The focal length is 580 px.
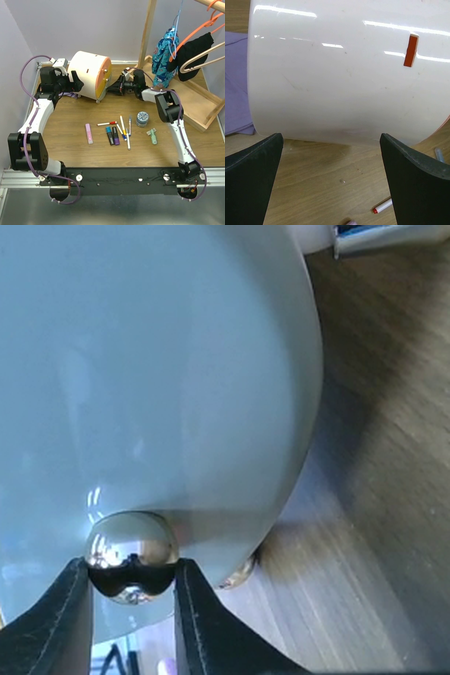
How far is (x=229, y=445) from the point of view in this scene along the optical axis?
0.121 meters

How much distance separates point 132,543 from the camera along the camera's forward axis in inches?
5.01

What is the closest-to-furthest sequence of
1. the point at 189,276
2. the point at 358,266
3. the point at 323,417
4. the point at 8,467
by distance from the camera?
the point at 189,276 → the point at 8,467 → the point at 358,266 → the point at 323,417

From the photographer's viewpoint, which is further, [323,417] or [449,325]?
[323,417]

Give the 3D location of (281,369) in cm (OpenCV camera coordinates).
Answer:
(1.0, -1.4, 10.7)

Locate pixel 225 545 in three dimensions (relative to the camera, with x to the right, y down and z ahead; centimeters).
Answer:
(0.0, 2.5, 15.2)

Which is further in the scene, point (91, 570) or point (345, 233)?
point (91, 570)

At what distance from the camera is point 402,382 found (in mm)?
133

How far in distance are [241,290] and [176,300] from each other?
0.033 feet

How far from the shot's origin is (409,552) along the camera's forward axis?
13.1cm

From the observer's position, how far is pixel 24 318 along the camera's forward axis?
9.0 centimetres

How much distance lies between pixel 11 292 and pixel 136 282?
1.9cm

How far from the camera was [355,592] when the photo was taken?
0.154 m

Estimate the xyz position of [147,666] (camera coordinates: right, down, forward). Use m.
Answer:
(-0.079, 0.222, 0.570)

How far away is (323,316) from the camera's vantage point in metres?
0.168

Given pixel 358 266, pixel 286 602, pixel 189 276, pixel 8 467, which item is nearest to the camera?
pixel 189 276

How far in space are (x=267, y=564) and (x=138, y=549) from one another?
0.318 ft

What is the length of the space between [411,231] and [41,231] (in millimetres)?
63

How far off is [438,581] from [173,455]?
2.37 inches

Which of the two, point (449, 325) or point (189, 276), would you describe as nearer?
point (189, 276)

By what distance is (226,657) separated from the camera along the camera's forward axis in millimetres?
82

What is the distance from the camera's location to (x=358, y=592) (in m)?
0.152

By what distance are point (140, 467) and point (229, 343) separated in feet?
0.118
